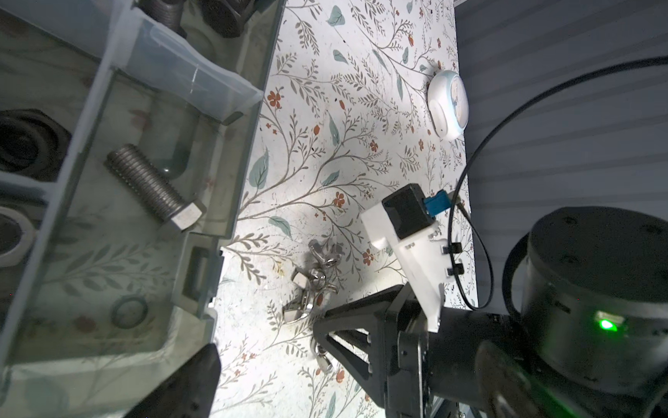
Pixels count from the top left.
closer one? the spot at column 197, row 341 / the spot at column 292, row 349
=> the spot at column 197, row 341
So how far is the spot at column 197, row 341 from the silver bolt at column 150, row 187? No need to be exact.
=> Approximately 80 millimeters.
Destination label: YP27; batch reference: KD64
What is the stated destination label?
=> It is YP27.
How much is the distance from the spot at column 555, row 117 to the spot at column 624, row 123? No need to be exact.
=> It's about 95 millimeters.
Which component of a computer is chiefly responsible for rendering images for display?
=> The graphics processing unit.
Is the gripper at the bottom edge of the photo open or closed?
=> The gripper at the bottom edge appears to be open.
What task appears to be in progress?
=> The robot appears to be sorting metal hardware between the patterned surface and the compartment box.
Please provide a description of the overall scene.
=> A translucent plastic box with compartments holding metal hardware lies on a surface with a floral and leaf pattern. A black robotic arm with a white camera mount and a green indicator light reaches in from the right, near a small cluster of shiny metal pieces. A rounded white object rests near a grey ridged panel in the background.
